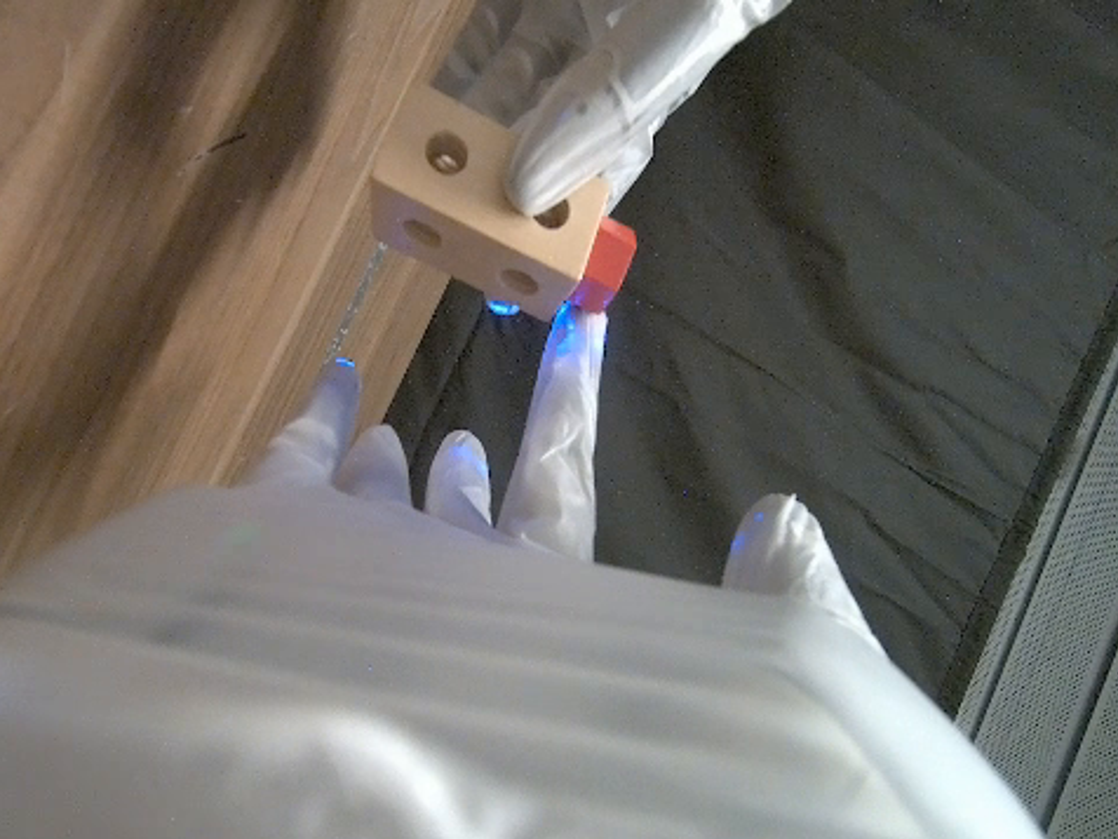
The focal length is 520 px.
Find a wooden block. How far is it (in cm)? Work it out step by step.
Location: (447, 219)
Edges: (449, 271), (511, 152)
Apparent size = sqrt((511 - 449)^2 + (271 - 152)^2) = 134 px
Real size ≈ 3.4 cm
Depth = focal length * real size / apparent size = 520 * 3.4 / 134 = 13.2 cm
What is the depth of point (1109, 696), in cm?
106.6
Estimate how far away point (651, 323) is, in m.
0.661
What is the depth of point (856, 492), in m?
0.673
